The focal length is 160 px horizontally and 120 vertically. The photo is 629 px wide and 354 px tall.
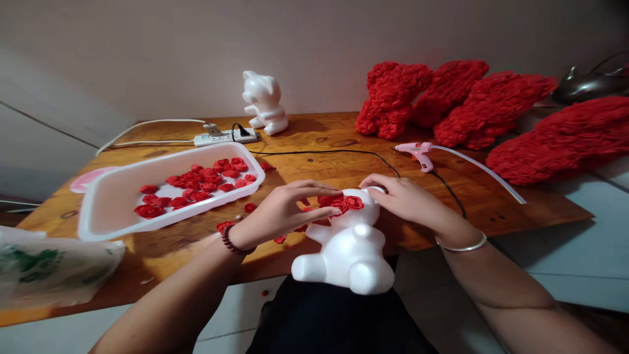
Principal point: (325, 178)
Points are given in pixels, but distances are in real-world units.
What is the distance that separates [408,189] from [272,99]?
46.8 cm

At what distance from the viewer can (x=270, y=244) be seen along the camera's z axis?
28.7cm

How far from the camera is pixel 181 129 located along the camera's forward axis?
0.533m

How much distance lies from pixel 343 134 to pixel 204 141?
1.409ft

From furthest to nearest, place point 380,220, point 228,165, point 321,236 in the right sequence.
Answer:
1. point 228,165
2. point 380,220
3. point 321,236

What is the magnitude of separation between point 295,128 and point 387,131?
0.315 meters

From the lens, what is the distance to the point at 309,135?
0.535 meters

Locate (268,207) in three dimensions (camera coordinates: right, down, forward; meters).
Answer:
(-0.071, 0.047, 0.192)

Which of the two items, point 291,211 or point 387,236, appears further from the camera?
point 387,236

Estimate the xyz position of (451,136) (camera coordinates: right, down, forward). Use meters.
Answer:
(0.383, -0.173, 0.473)

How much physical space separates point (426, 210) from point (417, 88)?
419mm

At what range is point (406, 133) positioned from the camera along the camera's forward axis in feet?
1.788

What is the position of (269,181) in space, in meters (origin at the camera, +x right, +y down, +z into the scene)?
(-0.144, 0.009, 0.396)

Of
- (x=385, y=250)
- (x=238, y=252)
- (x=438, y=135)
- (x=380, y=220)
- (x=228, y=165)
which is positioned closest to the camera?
(x=238, y=252)

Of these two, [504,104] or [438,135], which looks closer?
[504,104]

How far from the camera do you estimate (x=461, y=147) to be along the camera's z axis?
517 mm

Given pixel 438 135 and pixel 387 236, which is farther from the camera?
pixel 438 135

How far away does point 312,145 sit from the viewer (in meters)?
0.495

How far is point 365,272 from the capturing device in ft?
0.530

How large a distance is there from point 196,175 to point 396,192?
1.412 feet

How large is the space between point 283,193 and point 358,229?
0.114 m

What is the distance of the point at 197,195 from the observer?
1.097 ft

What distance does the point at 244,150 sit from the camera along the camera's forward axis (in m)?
0.363
